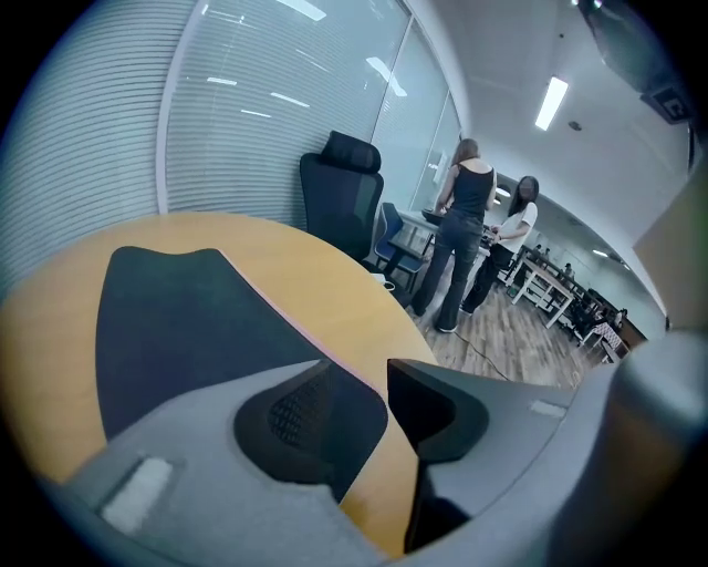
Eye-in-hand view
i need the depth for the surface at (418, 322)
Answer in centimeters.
roughly 156.5 centimeters
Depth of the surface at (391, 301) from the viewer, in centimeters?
roughly 30.0 centimeters
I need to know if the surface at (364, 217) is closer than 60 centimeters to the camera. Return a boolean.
false
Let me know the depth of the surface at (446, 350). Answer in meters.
roughly 1.318 meters
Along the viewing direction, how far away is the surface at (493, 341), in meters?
roughly 1.536 meters
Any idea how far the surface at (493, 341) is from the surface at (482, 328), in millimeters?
roughly 208 millimeters
